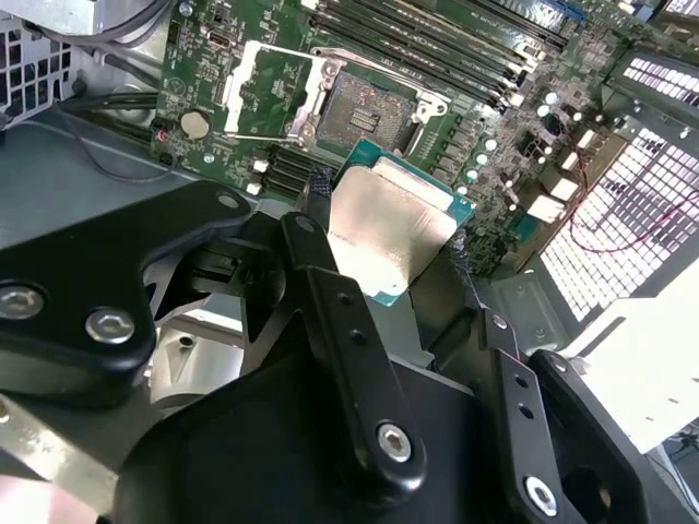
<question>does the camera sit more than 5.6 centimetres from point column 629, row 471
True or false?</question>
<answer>true</answer>
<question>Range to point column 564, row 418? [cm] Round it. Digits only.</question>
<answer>10</answer>
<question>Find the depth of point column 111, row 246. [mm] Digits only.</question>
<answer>75</answer>
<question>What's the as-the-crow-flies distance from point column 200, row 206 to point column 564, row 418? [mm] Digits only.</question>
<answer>97</answer>
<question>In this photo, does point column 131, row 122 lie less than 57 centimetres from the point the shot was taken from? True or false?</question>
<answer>true</answer>
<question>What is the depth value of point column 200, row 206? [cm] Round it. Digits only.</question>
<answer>10</answer>
